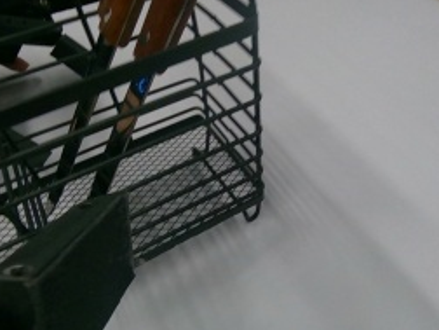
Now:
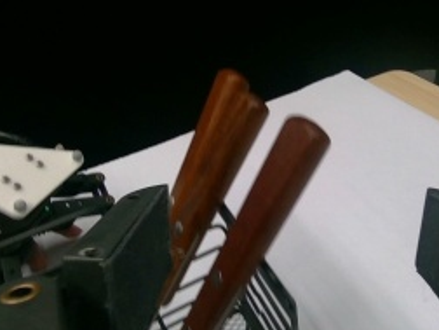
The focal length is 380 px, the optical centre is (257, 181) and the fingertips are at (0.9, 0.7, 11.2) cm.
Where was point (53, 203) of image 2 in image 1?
out of view
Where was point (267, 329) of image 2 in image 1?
[228, 132]
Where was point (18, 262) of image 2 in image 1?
out of view
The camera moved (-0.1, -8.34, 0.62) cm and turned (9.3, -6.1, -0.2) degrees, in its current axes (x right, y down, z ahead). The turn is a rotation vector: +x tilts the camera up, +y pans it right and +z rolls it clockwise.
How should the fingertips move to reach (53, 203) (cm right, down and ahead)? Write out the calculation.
Match in image 1: out of view, so can't triangulate
Depth by eye: about 28.9 cm
Right of the camera = (x - centre x) * depth / focal length = (53 - 257) * 28.9 / 380 = -15.5 cm
Down from the camera = (y - centre y) * depth / focal length = (203 - 181) * 28.9 / 380 = 1.7 cm
From the fingertips = (right, down, depth) - fingertips = (-15.5, 1.7, 28.9) - (0.9, 0.7, 11.2) = (-16.4, 1.0, 17.7) cm
Between the fingers? no
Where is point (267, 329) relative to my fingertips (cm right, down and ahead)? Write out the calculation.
Match in image 1: (228, 132)
Lens distortion: small
With the camera's turn undone = (228, 132) rotated by (-9.3, 6.1, 0.2) degrees = (269, 194)
Parallax in y = 194 - 329 = -135 px
Pixels from centre = 194 - 181 = 13 px
Depth = (focal length * move down - pixels from centre * move ahead) / parallax = (380 * (-8.34) - 13 * 0.62) / (-135) = (-3169.2 - 8.06) / (-135) = -3177.26 / (-135) = 23.5 cm
Right of the camera = (x - centre x) * depth / focal length = (267 - 257) * 23.5 / 380 = 0.6 cm
Down from the camera = (y - centre y) * depth / focal length = (329 - 181) * 23.5 / 380 = 9.2 cm
From the fingertips = (right, down, depth) - fingertips = (0.6, 9.2, 23.5) - (0.9, 0.7, 11.2) = (-0.3, 8.5, 12.3) cm
Between the fingers? no
